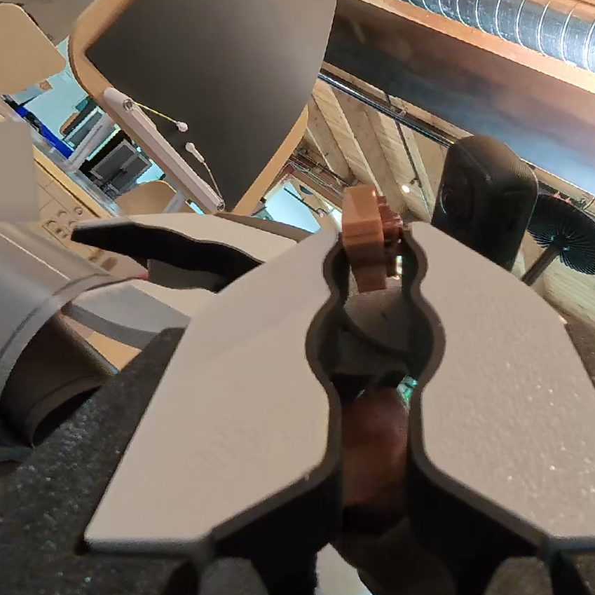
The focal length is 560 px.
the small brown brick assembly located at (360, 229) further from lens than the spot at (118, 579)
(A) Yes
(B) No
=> A
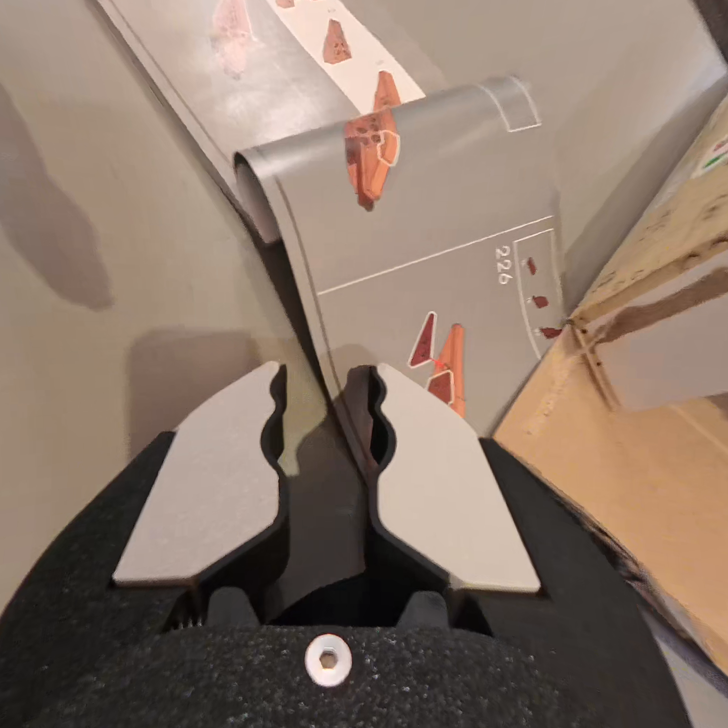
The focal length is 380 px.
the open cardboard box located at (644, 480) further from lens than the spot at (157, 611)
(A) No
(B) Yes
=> B
